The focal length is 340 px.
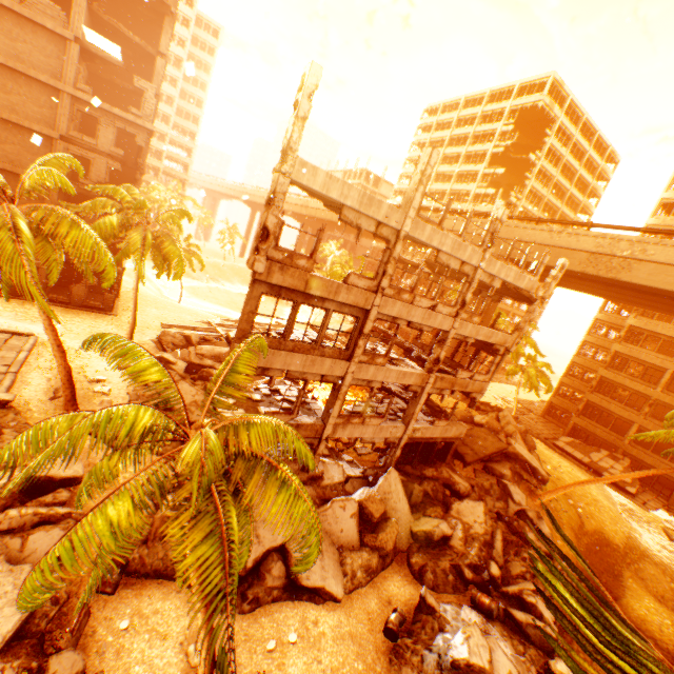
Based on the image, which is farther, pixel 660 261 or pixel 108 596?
pixel 660 261

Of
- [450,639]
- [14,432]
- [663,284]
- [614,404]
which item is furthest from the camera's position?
[614,404]

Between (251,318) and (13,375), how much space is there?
1425cm

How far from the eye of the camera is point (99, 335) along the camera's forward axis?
657cm

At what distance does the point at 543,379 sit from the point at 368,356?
2877cm

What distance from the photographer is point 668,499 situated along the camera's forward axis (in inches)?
1226

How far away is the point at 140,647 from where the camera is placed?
356 inches

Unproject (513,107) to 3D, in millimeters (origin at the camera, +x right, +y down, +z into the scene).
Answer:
(25436, -33029, 48594)

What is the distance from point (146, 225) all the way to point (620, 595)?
37630 millimetres

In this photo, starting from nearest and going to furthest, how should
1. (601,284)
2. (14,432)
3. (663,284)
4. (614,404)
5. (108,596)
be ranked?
(108,596) < (14,432) < (663,284) < (601,284) < (614,404)

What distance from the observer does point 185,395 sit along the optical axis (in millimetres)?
17875

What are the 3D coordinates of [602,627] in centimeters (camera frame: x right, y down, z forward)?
(98, 107, 124)

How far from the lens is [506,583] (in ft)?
45.7

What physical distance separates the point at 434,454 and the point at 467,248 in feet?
42.7

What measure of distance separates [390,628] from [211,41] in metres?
85.1

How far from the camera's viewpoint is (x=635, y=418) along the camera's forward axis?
111 feet

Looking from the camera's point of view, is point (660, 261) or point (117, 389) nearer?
point (117, 389)

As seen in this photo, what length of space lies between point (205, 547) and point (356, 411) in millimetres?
12175

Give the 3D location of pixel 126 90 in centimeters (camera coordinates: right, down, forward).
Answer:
(-1850, -2174, 2967)

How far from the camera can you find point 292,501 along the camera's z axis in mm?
6777

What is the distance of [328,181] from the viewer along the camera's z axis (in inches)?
422

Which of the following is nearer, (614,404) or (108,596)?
(108,596)

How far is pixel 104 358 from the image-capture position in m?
21.7
